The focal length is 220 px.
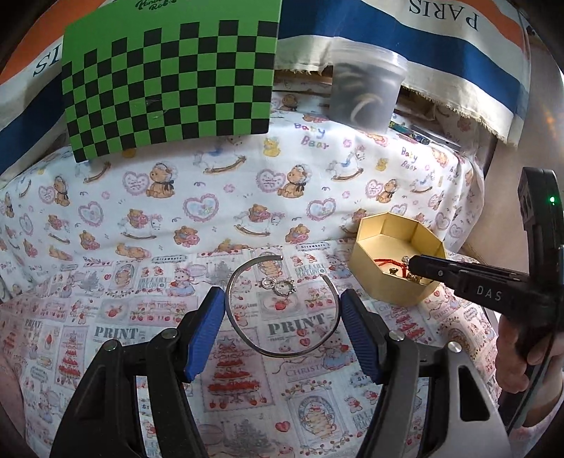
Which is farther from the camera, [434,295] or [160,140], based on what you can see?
[434,295]

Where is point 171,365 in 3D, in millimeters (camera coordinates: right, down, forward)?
(-37, 44, 56)

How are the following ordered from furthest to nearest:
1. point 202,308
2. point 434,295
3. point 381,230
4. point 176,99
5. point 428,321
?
point 381,230 → point 434,295 → point 428,321 → point 176,99 → point 202,308

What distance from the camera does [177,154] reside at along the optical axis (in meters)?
0.16

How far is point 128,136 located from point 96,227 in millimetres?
126

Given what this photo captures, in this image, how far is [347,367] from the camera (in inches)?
5.96

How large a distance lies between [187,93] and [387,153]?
207 mm

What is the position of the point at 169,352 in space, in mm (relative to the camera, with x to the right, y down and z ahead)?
(-40, 42, 62)

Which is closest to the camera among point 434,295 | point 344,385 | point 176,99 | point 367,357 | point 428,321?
point 367,357

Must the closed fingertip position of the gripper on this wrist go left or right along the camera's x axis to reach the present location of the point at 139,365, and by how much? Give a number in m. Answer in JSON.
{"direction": "left", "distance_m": 0.054}

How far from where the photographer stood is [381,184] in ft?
0.80

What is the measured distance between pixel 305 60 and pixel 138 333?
314mm

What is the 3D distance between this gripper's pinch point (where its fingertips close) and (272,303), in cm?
7.8

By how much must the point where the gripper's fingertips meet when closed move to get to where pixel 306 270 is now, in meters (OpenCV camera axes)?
(0.029, 0.004, 0.104)

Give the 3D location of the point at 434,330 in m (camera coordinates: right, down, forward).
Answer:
(0.168, 0.104, 0.175)

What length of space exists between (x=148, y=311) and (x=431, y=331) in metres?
0.29

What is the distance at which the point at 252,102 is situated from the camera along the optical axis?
13.5 centimetres

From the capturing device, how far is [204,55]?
0.10 meters

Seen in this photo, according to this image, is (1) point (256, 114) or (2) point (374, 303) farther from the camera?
(2) point (374, 303)

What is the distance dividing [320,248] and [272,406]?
0.19 m

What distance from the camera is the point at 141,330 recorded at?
152mm

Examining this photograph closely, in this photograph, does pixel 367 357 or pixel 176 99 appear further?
pixel 176 99

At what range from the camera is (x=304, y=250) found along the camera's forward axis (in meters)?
0.26

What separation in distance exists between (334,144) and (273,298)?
163 mm

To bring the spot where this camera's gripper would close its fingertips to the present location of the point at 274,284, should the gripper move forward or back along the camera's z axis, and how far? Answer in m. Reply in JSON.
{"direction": "forward", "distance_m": 0.089}

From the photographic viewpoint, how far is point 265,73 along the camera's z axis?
0.397 ft

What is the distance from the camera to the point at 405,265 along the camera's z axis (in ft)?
0.79
